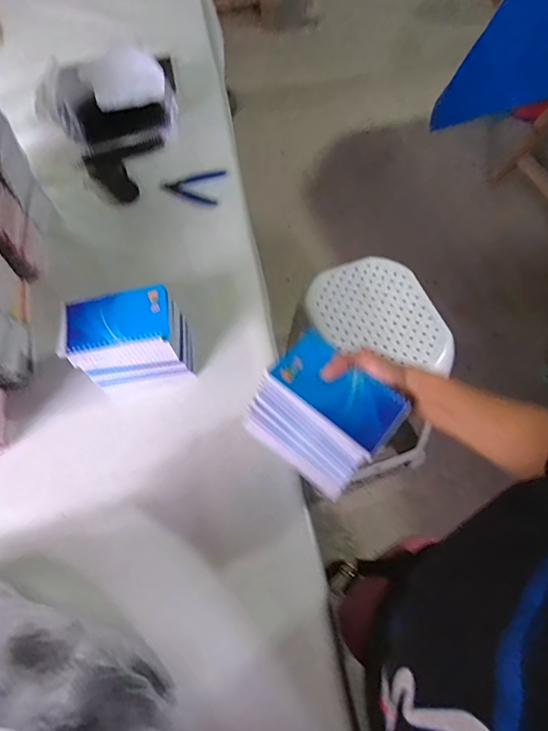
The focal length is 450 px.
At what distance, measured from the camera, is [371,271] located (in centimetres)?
97.3

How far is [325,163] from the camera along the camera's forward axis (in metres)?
1.715

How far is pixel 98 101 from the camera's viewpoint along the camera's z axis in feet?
2.490

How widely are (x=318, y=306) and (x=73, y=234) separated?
0.481m

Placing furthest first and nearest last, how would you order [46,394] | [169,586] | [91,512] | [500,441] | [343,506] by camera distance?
1. [343,506]
2. [46,394]
3. [91,512]
4. [169,586]
5. [500,441]

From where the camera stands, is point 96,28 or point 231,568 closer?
point 231,568

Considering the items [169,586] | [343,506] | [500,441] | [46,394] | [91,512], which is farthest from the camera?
[343,506]

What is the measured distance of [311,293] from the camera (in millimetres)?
958

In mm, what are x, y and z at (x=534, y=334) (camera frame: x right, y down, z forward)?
(913, -109, 1566)

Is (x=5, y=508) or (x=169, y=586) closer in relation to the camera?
(x=169, y=586)

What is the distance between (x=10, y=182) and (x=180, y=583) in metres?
0.625

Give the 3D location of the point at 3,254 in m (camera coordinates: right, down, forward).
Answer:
(-0.392, -0.161, 0.647)

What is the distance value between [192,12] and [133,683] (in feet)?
4.219

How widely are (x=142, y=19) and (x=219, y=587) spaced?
3.924ft

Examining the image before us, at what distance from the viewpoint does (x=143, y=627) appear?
1.556ft

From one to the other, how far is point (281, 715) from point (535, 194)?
180.1 centimetres

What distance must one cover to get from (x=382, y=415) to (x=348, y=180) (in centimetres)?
151.3

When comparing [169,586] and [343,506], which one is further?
[343,506]

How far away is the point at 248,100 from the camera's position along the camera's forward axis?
2051 millimetres

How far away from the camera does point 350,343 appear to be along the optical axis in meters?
0.893

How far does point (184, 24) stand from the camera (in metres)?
1.024

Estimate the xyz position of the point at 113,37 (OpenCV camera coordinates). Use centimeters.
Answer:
(-36.4, -74.2, 101.0)

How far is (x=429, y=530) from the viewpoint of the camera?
1.326 meters
